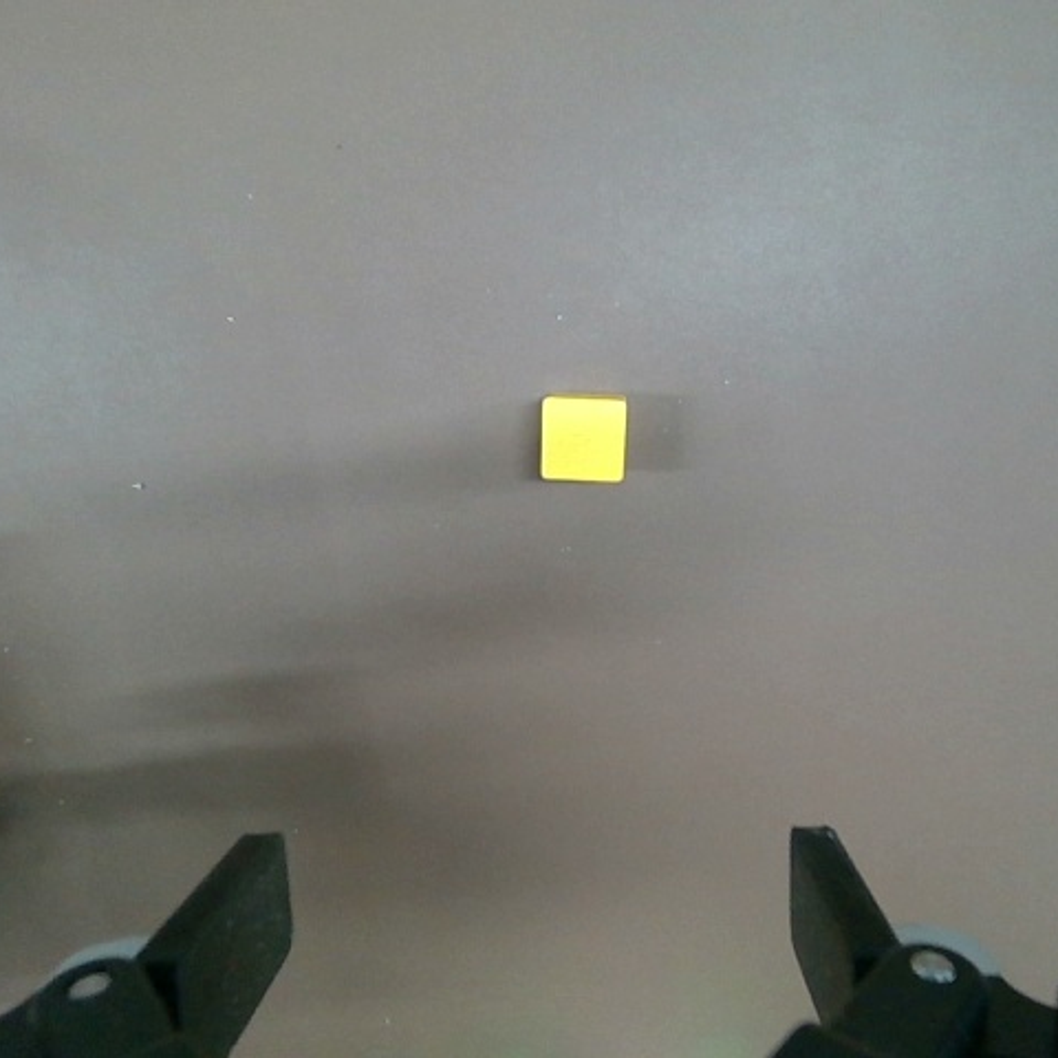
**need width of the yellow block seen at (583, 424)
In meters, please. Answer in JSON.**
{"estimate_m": 0.049}

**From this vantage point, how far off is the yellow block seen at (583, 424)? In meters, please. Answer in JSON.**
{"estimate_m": 0.516}

